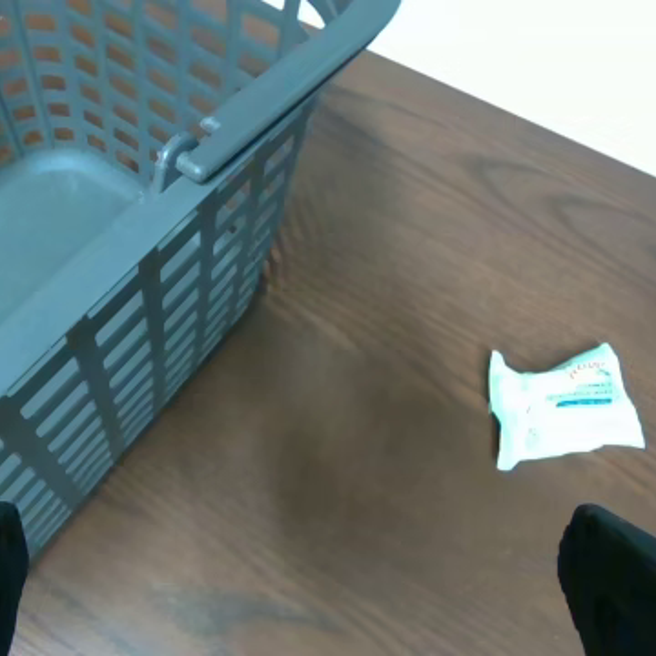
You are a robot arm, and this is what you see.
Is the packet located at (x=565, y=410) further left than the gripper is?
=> no
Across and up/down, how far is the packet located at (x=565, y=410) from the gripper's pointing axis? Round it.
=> right 20 centimetres, down 17 centimetres
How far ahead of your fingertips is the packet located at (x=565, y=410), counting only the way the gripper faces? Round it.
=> about 29 centimetres
